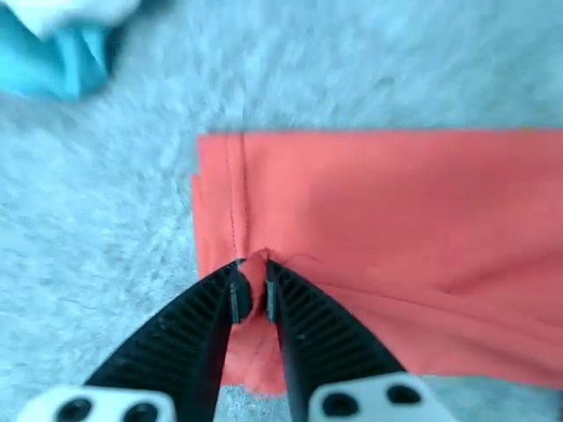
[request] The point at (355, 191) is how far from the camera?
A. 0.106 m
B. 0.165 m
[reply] B
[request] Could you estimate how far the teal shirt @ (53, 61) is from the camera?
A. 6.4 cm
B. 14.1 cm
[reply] B
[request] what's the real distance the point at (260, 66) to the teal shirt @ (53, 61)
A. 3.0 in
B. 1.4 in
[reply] A
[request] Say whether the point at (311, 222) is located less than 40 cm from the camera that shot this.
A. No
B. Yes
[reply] B
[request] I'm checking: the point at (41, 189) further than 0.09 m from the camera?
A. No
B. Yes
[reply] B
